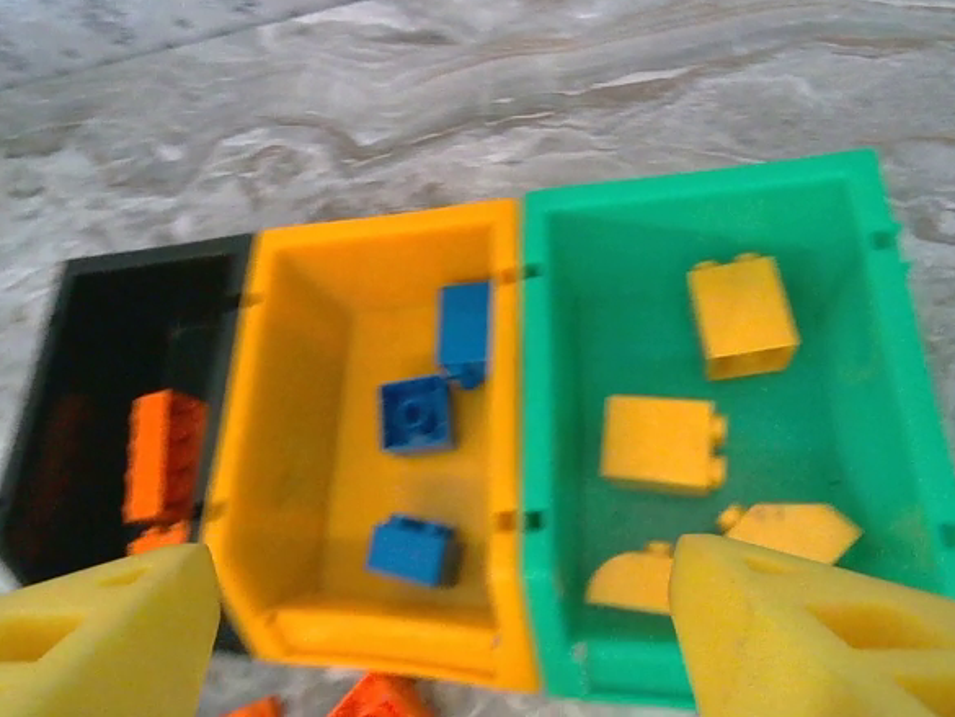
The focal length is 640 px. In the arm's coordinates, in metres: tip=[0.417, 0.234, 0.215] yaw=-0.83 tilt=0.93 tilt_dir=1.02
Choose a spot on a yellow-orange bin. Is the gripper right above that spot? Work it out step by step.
Yellow-orange bin: at (296, 476)
Where the gripper would land: (599, 601)
Error right in the picture: about -0.126 m
Error up in the picture: about 0.055 m
Picture right, in the arm's axes = (cos(yaw), sin(yaw)) = (cos(-0.83), sin(-0.83)) = (0.675, -0.738)
Picture up, in the arm's axes = (-sin(yaw), cos(yaw)) = (0.738, 0.675)
Move = error right * picture right + error up * picture up = -0.126 * (0.675, -0.738) + 0.055 * (0.738, 0.675) = (-0.044, 0.130) m
New position = tip + move = (0.417, 0.234) + (-0.044, 0.130) = (0.373, 0.364) m
Distance to move = sqrt((-0.044)^2 + 0.130^2) = 0.137 m
Lined up (within 0.02 m)? 0.137 >= 0.02, so no
